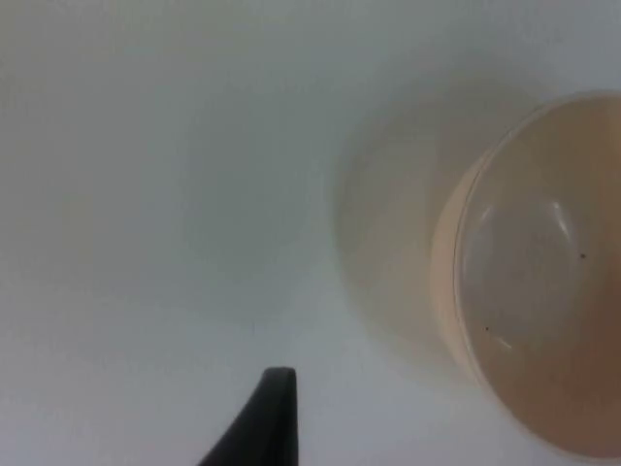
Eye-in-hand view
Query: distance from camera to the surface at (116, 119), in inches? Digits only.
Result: 9.9
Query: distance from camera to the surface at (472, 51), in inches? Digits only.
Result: 11.7
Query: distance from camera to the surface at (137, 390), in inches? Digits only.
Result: 9.9
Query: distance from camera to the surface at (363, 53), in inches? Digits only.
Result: 11.1
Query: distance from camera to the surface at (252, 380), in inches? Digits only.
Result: 10.4
